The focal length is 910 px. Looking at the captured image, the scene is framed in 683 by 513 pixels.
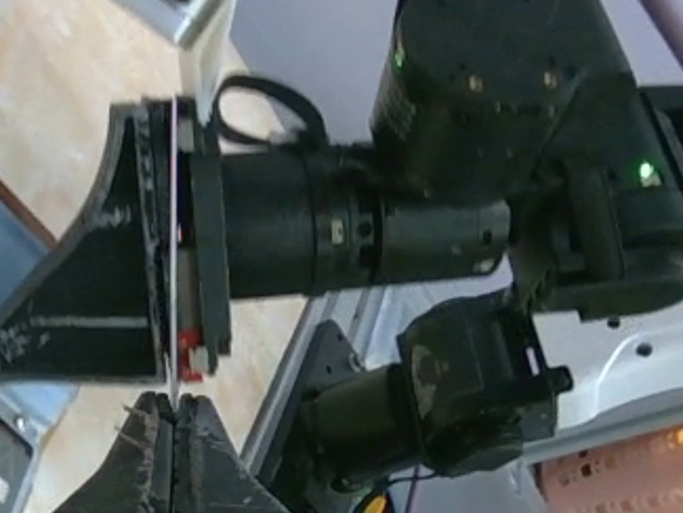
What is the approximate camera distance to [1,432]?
330 millimetres

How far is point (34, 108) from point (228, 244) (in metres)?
0.193

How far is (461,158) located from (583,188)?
0.057 metres

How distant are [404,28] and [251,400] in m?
0.306

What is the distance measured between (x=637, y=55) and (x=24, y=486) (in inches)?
22.55

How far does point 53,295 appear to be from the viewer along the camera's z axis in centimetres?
31.5

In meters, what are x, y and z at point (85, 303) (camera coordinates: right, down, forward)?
(-0.093, 0.017, 0.318)

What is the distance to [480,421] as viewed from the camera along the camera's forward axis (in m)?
0.488

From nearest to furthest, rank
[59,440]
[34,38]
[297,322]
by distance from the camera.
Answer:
[59,440], [34,38], [297,322]

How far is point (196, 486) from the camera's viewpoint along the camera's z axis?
10.0 cm

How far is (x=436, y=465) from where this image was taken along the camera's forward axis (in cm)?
51.2

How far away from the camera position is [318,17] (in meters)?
0.751

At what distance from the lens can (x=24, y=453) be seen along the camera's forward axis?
337 mm

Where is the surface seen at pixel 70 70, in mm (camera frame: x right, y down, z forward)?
(-151, -104, 492)

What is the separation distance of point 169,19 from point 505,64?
0.111 meters

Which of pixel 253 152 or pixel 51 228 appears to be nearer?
pixel 253 152

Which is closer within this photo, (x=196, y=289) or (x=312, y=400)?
(x=196, y=289)

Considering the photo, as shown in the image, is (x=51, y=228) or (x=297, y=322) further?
(x=297, y=322)

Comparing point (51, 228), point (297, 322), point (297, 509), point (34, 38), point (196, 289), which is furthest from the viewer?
point (297, 322)

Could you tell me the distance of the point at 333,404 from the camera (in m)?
0.548

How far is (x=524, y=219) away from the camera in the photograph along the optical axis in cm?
34.7

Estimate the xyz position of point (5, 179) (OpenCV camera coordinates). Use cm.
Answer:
(-15.7, -3.6, 40.7)

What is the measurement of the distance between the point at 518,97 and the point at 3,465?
22.2 centimetres
